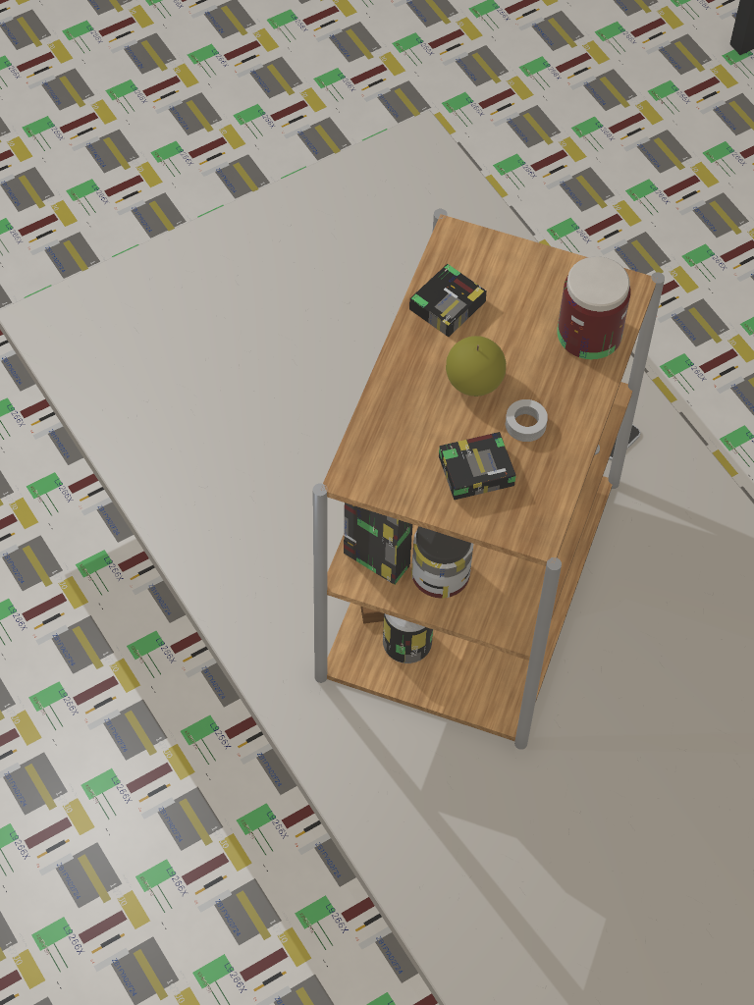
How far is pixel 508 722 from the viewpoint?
10.438 feet

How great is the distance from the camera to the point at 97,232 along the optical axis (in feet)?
14.823

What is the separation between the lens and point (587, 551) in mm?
3334

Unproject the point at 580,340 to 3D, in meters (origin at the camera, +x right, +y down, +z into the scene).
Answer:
(0.267, -0.213, 2.842)

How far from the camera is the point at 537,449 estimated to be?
2.805 metres

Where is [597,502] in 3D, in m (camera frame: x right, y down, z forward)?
(0.344, -0.001, 3.380)

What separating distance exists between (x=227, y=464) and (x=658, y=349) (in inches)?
50.78

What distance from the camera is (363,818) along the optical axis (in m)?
3.113

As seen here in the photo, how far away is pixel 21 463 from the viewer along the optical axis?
13.849 feet

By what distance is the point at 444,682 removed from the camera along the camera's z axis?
3.213 meters

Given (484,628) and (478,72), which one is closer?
(484,628)

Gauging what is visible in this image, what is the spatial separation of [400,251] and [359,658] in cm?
77.5

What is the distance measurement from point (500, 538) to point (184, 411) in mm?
887

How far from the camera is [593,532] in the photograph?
3.352 m

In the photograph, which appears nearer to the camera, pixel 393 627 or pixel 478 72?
pixel 393 627

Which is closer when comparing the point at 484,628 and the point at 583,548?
the point at 484,628

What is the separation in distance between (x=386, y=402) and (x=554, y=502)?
0.261m
